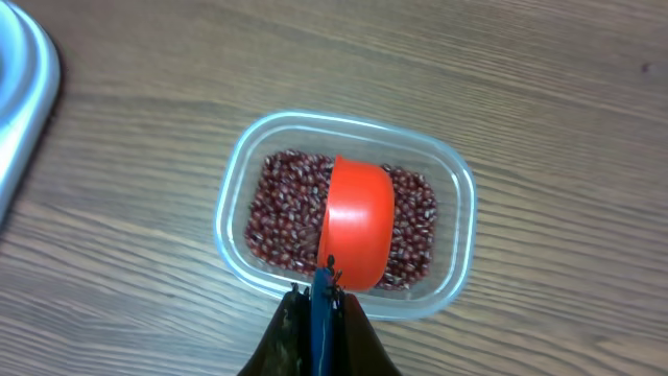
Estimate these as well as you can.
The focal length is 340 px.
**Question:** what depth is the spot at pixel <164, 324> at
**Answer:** 255 mm

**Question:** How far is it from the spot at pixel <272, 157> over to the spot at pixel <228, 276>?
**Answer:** 101 mm

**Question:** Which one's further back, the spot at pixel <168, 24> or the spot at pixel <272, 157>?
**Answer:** the spot at pixel <168, 24>

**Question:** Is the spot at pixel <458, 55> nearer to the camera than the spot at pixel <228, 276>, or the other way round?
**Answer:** the spot at pixel <228, 276>

